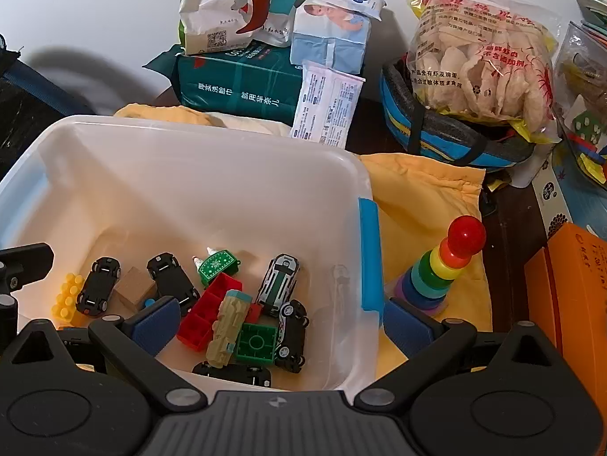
Between the yellow cloth and the green plate, which is at greater depth?
[1] the green plate
[2] the yellow cloth
[2] the yellow cloth

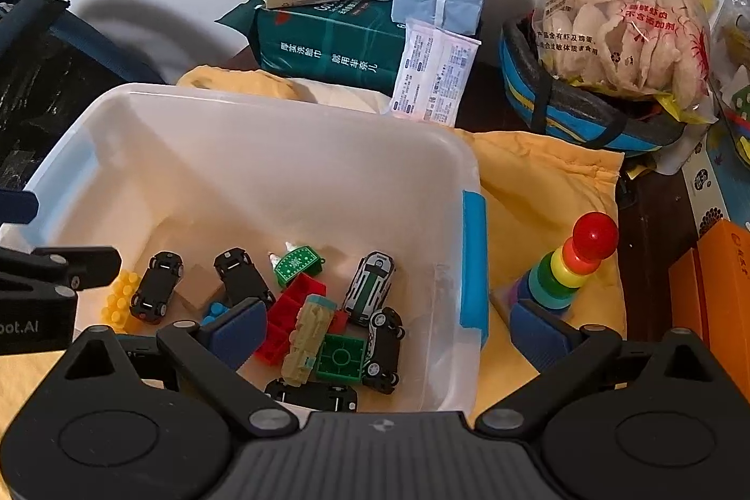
Between the green brick and the snack bag, which is at greater depth?
[1] the green brick
[2] the snack bag
[2] the snack bag

